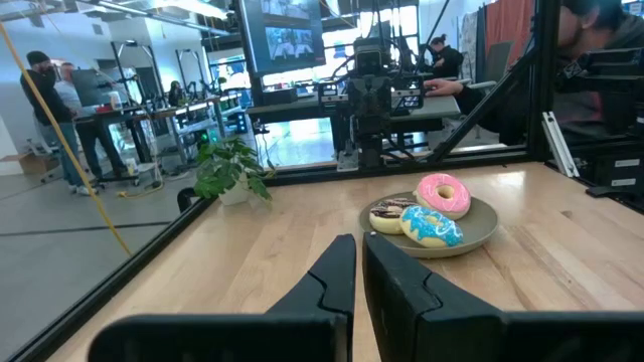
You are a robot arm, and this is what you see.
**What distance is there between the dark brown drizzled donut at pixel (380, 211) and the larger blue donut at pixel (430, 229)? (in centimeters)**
10.4 centimeters.

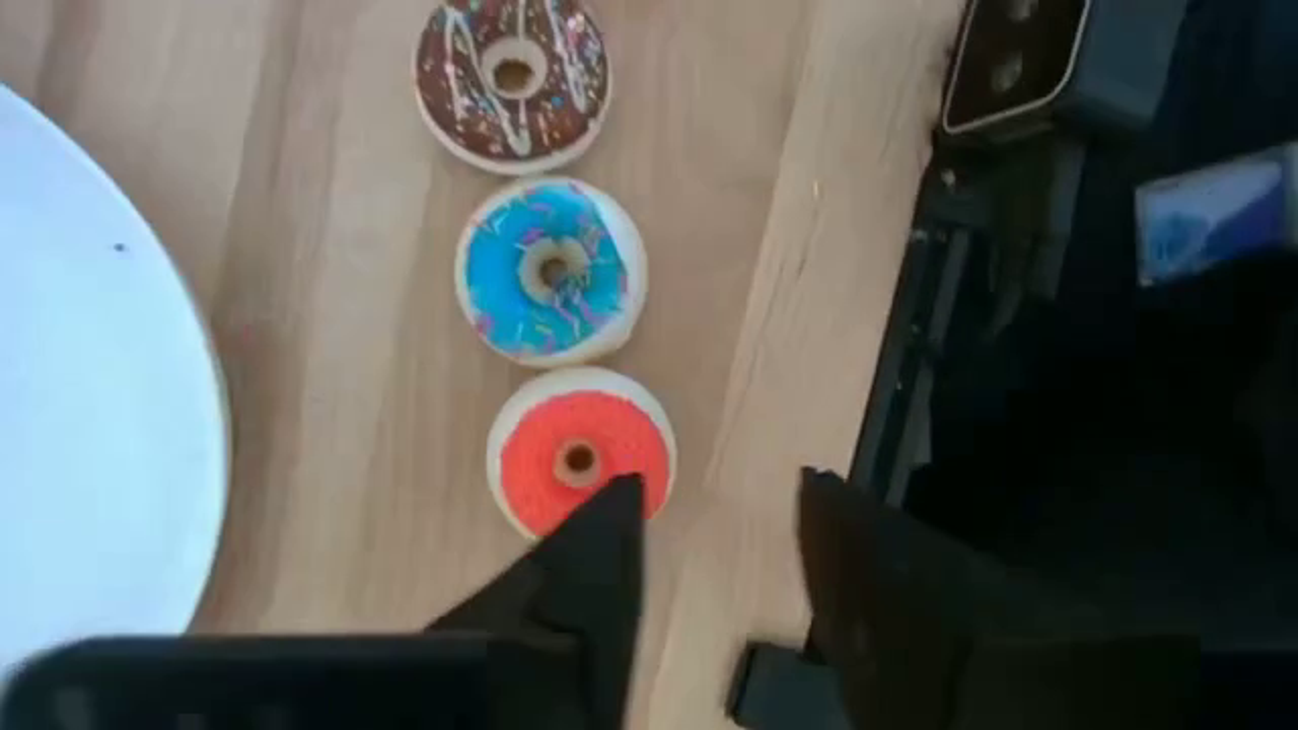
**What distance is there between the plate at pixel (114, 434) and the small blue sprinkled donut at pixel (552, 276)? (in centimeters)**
11.2 centimeters.

